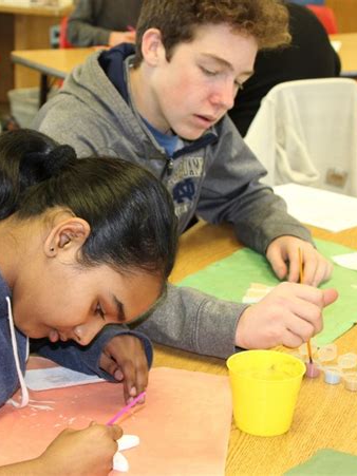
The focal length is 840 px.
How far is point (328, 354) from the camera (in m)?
1.30
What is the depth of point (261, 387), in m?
1.10
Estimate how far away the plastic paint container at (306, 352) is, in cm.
133.4
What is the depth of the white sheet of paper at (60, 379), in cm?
128.9
